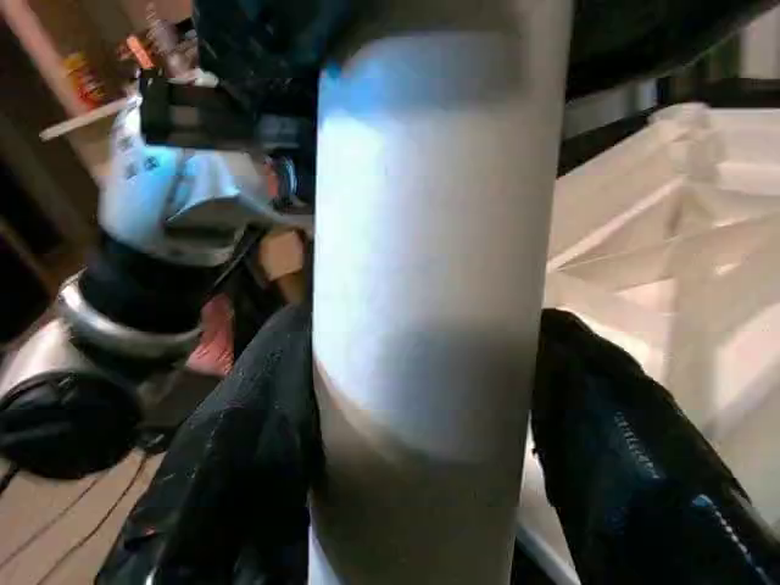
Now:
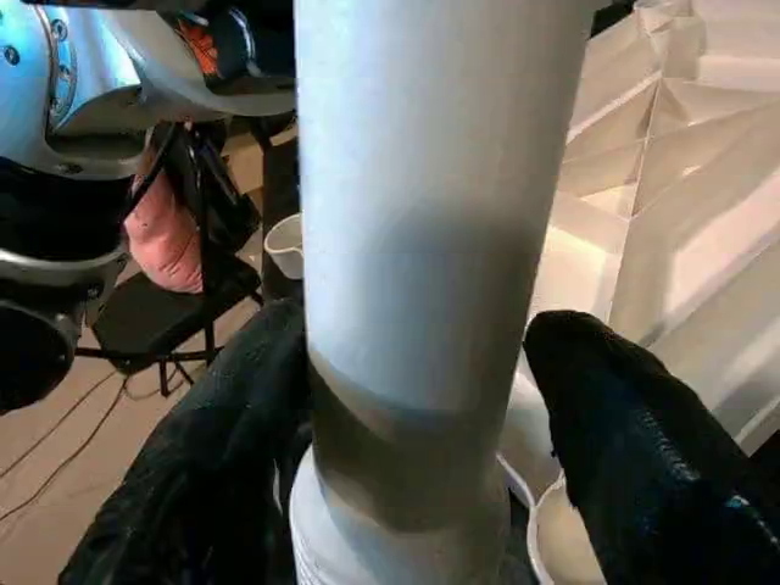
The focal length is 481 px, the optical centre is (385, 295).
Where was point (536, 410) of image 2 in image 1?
hidden
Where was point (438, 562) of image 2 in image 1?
out of view
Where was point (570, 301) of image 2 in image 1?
hidden
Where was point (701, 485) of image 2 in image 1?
on the gripper
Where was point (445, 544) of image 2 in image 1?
out of view
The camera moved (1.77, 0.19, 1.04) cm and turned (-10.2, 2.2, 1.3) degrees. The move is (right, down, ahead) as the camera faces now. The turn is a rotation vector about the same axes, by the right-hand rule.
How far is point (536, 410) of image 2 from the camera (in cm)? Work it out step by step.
Match in image 1: hidden, so can't triangulate
Estimated depth ≈ 23.2 cm
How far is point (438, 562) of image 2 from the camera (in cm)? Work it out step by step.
Match in image 1: out of view, so can't triangulate
Estimated depth ≈ 9.6 cm
